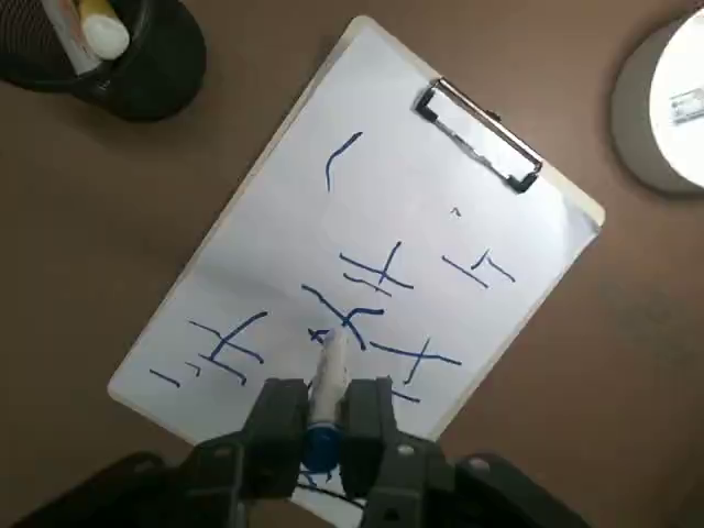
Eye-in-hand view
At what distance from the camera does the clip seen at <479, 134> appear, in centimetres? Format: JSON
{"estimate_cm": 28.5}
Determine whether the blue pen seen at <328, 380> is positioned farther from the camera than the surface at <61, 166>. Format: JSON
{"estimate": false}
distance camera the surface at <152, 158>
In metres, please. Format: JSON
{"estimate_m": 0.275}
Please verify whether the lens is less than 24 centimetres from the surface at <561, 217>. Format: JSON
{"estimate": false}
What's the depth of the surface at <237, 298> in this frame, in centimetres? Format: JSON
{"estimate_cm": 29.2}
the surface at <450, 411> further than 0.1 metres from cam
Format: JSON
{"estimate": true}
